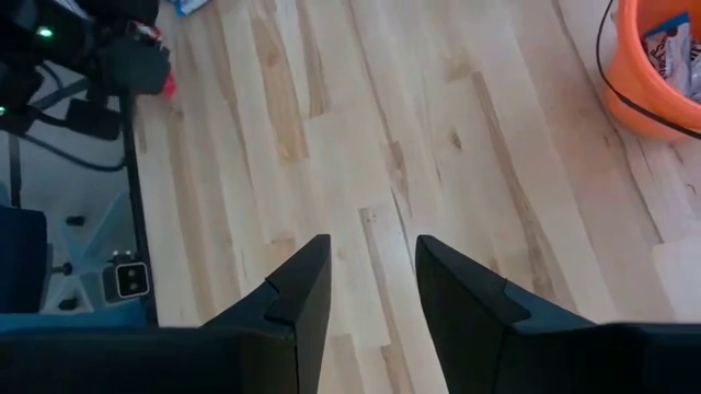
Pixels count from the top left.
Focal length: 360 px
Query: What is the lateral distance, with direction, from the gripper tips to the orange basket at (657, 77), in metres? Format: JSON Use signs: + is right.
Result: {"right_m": 0.189}
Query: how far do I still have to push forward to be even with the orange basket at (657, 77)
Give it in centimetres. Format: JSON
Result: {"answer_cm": 14.5}
